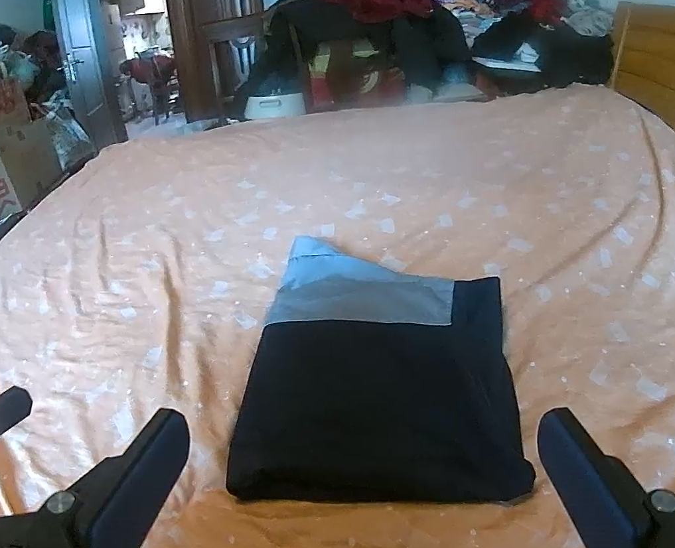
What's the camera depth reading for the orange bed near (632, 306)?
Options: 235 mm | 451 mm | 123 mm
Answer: 451 mm
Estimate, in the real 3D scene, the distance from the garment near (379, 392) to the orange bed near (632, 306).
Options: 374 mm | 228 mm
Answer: 374 mm
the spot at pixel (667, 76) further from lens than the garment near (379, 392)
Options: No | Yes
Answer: Yes
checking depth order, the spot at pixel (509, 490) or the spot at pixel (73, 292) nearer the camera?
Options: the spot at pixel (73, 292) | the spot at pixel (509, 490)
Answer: the spot at pixel (509, 490)
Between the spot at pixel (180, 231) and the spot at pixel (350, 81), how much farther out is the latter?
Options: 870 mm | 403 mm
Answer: 870 mm
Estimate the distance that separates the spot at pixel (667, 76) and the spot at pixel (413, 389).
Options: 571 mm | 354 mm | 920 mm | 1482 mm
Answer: 1482 mm
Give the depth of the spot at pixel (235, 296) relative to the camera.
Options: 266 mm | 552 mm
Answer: 552 mm
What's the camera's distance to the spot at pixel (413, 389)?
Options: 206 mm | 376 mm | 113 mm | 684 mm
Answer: 376 mm
